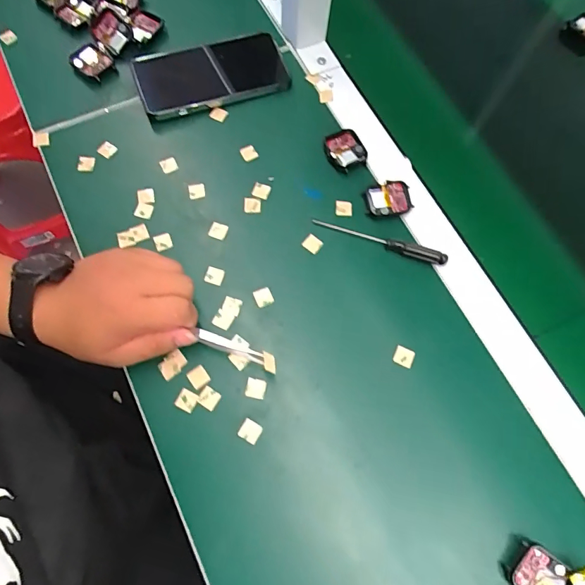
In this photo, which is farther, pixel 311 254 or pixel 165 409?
pixel 311 254

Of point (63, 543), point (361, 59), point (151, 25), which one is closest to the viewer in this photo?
point (63, 543)

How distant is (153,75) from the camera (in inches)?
17.71

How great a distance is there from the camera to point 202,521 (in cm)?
33.9

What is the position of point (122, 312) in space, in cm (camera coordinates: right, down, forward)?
(-12.6, 1.5, 30.7)

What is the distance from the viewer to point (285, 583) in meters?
0.327

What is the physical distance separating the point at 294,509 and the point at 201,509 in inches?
3.03

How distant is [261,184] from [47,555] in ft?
1.163

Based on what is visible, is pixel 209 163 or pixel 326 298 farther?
pixel 209 163

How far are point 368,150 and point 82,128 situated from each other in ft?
0.991

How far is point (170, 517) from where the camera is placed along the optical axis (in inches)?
17.42

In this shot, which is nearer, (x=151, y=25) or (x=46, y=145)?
(x=46, y=145)

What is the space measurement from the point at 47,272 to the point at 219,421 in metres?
0.189

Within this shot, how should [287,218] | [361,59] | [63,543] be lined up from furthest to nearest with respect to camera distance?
1. [361,59]
2. [287,218]
3. [63,543]

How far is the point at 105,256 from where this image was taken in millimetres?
351

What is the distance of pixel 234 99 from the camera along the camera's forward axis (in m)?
0.450

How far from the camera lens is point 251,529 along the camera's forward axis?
0.338 m

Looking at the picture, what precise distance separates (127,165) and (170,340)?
8.22 inches

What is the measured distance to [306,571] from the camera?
0.330m

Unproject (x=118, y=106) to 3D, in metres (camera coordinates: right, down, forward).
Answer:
(-0.190, -0.202, 0.448)

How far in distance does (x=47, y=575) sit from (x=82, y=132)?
395 mm

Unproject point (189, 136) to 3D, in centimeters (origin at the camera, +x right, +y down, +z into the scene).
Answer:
(-11.1, -16.9, 44.5)

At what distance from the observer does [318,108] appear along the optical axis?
1.520 ft
